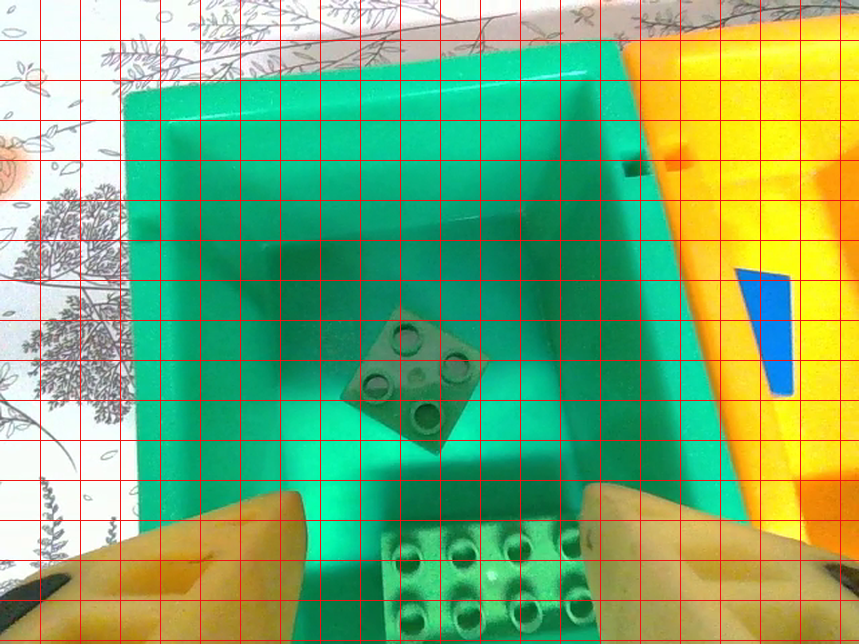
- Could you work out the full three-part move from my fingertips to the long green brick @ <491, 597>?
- 0.015 metres to the right, 0.066 metres down, 0.031 metres forward.
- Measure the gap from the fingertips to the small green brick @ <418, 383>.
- 0.056 metres.
